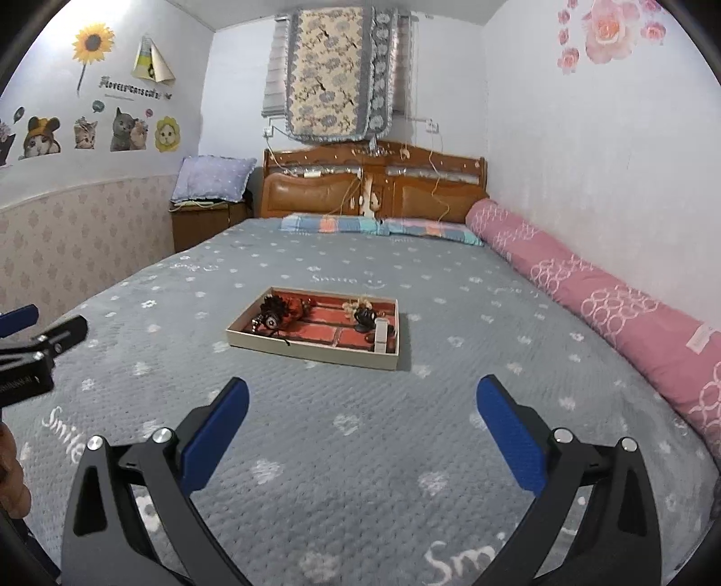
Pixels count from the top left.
Is it pixel (279, 372) or pixel (515, 163) that's farther from the camera? pixel (515, 163)
What is the depth value of pixel (387, 108) (cm)? Just the number. 171
Is distance camera to pixel (421, 213) smaller than 500 cm? Reply YES or NO. YES
